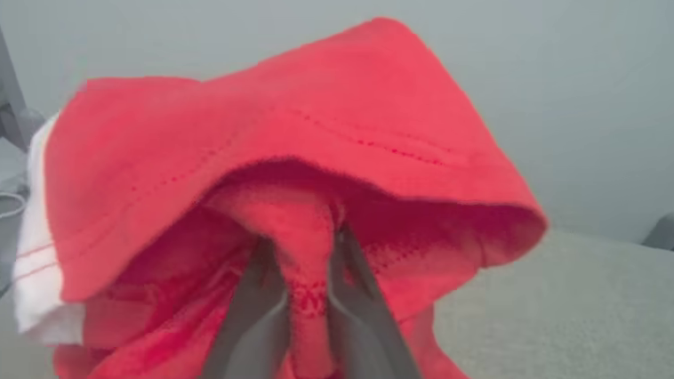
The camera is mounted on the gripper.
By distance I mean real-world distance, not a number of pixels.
Can you measure the spot at pixel <651, 259> to the spot at pixel <549, 328>? Answer in a sentence.
It's about 0.135 m.
Give me the range from the camera to the spot at pixel <45, 17>. Tell me briefly.
Estimated at 0.529 m.
What distance separates the spot at pixel <644, 217> from the spot at pixel <45, 17>? Tell me briefly.
Around 0.842 m.
Let me know whether the spot at pixel <586, 0> is farther from the camera than 0.2 m. True or false?
true
From the spot at pixel <586, 0>, how far is the spot at pixel <529, 370>? Answer in a sentence.
The distance is about 0.407 m.
From where this photo was taken, how far away is the spot at pixel <617, 305>? Answer in a sentence.
The spot at pixel <617, 305> sits about 0.282 m away.
Estimate the camera's range to the spot at pixel <651, 259>. Answer in a sentence.
It's roughly 0.330 m from the lens.
How far is the spot at pixel <549, 328> from me, looking through this camera? Answer in a sentence.
It's 0.258 m away.
